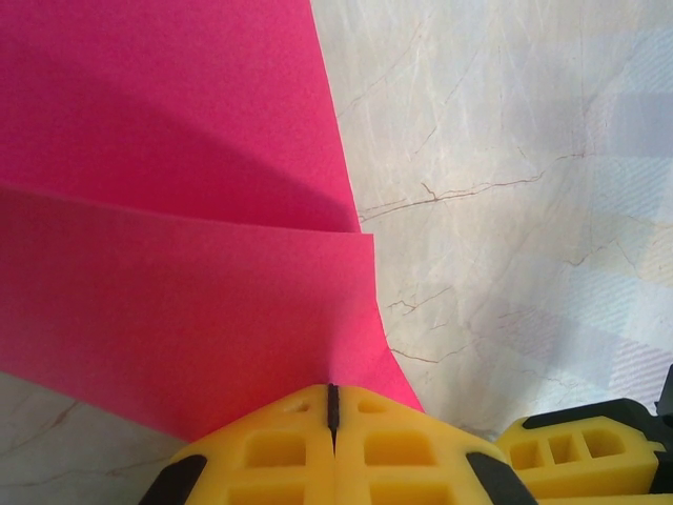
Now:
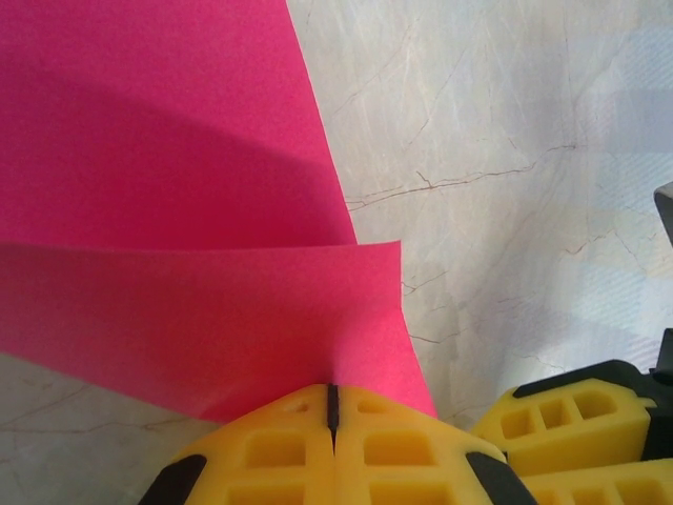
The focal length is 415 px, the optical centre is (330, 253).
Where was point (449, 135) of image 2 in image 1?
[457, 143]
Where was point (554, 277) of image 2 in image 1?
[556, 289]
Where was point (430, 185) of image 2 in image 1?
[435, 197]
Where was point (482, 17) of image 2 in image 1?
[497, 15]
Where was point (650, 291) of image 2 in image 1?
[646, 300]
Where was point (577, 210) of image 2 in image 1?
[582, 221]
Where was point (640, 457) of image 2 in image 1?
[647, 490]
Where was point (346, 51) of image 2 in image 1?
[350, 49]
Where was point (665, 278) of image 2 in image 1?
[660, 286]
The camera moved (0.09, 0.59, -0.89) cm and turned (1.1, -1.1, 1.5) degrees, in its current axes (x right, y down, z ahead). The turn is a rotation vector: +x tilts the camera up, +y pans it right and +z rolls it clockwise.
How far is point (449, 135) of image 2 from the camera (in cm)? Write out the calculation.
Match in image 1: (457, 143)
Lens distortion: small
Without the rotation = (457, 143) rotated by (-1.1, 1.1, -1.5) degrees = (462, 147)
Shift in x = 462 − 449 = 13 px
Pixels from centre = 462 − 330 = 132 px
Depth = (focal length × move right − pixels from centre × move ahead) / shift = (415 × 0.09 − 132 × (-0.89)) / 13 = (37.35 − (-117.48)) / 13 = 154.83 / 13 = 11.9 cm
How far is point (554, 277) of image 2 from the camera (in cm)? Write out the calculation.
Match in image 1: (556, 289)
Lens distortion: small
Without the rotation = (556, 289) rotated by (-1.1, 1.1, -1.5) degrees = (568, 291)
Shift in x = 568 − 554 = 14 px
Pixels from centre = 568 − 330 = 238 px
Depth = (focal length × move right − pixels from centre × move ahead) / shift = (415 × 0.09 − 238 × (-0.89)) / 14 = (37.35 − (-211.82)) / 14 = 249.17 / 14 = 17.8 cm
